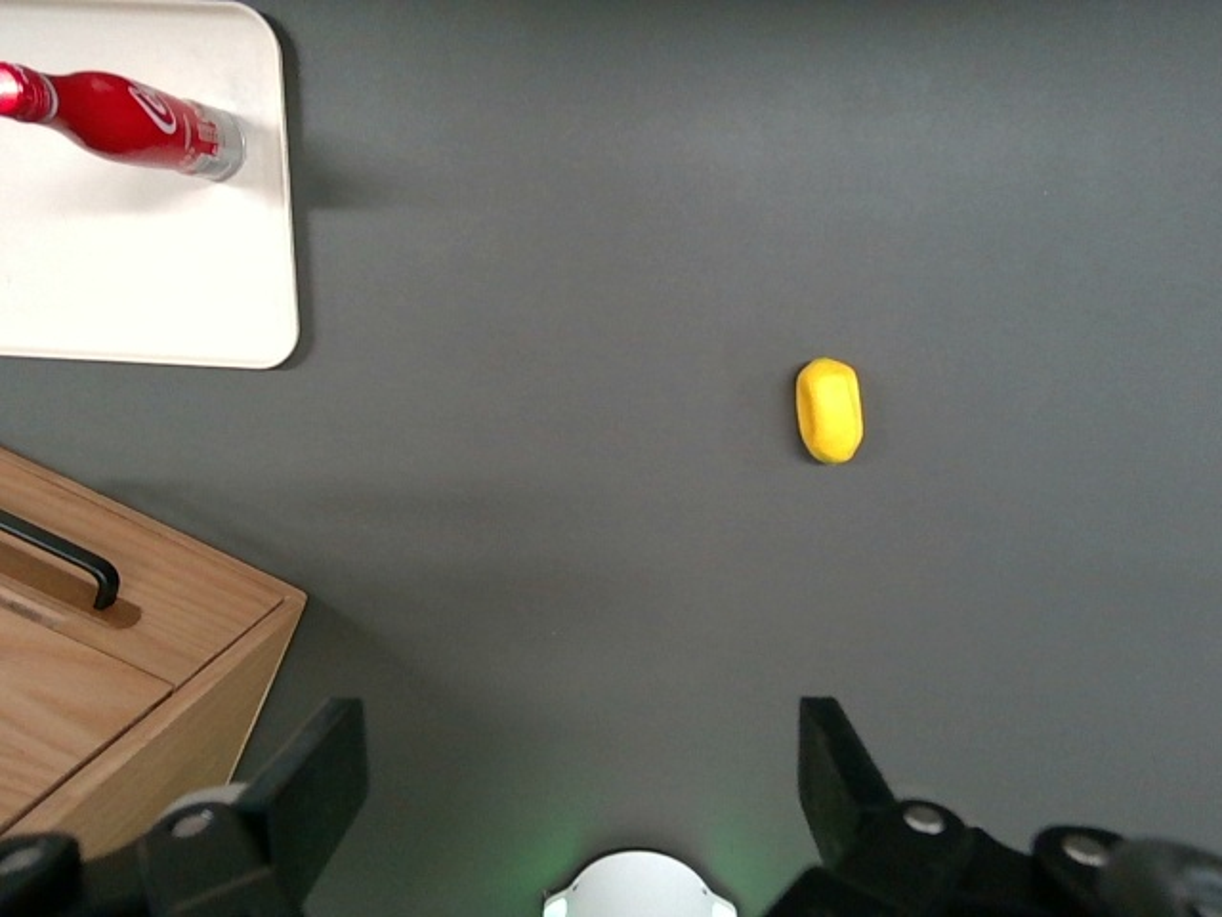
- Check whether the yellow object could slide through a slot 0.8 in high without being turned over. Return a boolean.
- false
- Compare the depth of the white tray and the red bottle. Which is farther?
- the white tray
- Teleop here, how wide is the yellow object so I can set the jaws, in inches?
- 1.8 in
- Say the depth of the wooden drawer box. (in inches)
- 17.7 in
